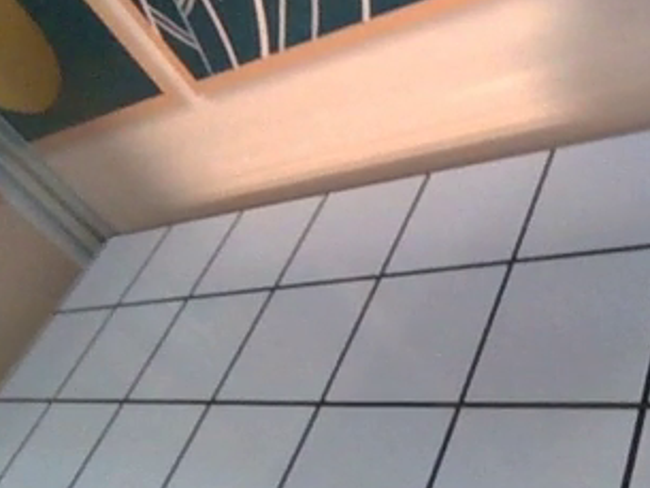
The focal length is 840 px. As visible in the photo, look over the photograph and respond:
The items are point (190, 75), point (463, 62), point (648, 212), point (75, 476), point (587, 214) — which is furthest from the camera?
point (190, 75)

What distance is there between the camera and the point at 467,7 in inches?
20.79

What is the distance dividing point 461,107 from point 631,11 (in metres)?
0.141

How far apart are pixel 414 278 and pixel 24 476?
0.339m

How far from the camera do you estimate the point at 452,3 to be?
20.88 inches

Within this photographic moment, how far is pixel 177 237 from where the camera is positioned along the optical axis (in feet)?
2.582

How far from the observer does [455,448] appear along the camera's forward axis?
413 mm

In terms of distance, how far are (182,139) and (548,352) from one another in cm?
43.2

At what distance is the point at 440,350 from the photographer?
1.545 feet

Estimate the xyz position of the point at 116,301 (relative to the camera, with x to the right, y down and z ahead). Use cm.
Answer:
(-18.5, 5.2, 76.7)

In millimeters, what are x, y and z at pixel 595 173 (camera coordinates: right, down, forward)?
(164, -43, 500)

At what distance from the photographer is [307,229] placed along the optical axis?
0.657m

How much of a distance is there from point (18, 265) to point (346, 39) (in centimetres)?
45.9

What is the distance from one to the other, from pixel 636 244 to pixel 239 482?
0.864 ft

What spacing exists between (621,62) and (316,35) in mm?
210

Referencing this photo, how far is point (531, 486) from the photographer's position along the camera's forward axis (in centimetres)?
37.0

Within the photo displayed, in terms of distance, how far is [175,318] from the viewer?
680mm

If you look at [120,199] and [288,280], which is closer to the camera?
[288,280]

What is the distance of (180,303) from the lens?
69.3 centimetres

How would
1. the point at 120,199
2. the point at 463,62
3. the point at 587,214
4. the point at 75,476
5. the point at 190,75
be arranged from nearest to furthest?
1. the point at 587,214
2. the point at 463,62
3. the point at 75,476
4. the point at 190,75
5. the point at 120,199

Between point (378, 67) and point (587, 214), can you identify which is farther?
point (378, 67)

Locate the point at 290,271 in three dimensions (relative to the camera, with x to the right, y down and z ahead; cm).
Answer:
(-2.4, 2.1, 62.8)

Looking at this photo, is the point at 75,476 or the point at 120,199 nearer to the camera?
the point at 75,476
